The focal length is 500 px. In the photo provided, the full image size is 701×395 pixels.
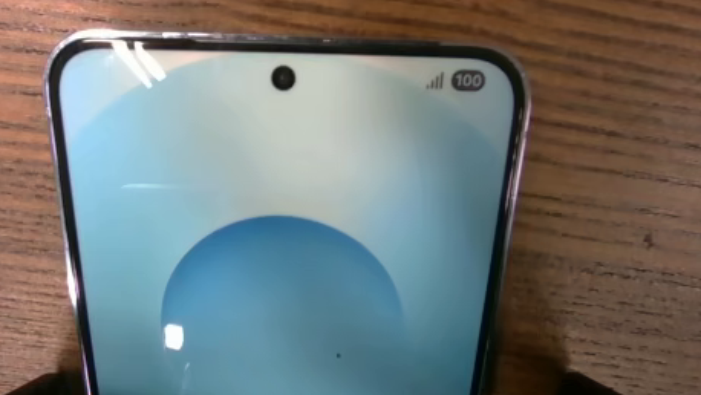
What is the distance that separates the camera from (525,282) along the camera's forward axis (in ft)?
0.31

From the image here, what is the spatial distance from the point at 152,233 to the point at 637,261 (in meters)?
0.09

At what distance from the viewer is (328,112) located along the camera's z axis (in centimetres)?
7.7

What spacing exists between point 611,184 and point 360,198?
4.5cm

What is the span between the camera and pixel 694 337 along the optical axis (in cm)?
9.8

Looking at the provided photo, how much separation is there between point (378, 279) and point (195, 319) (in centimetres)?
3.3

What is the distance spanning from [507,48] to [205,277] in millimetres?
62

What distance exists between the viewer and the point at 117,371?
0.287 ft

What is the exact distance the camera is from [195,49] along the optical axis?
0.08m

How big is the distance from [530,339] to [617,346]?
1.7 centimetres

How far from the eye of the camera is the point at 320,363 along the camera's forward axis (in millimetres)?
88

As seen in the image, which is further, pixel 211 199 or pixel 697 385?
pixel 697 385

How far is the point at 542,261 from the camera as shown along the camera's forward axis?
92 millimetres

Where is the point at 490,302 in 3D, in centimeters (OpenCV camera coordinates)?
(2.5, 1.9, 8.9)

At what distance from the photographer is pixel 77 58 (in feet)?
0.24

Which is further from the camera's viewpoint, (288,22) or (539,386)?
(539,386)

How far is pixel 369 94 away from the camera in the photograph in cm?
7.7

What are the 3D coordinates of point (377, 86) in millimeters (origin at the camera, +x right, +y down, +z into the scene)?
(4, -17, 77)

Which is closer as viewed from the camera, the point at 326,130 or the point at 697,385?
the point at 326,130

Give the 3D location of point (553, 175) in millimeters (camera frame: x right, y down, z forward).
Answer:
(35, -4, 88)

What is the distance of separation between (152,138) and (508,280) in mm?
67
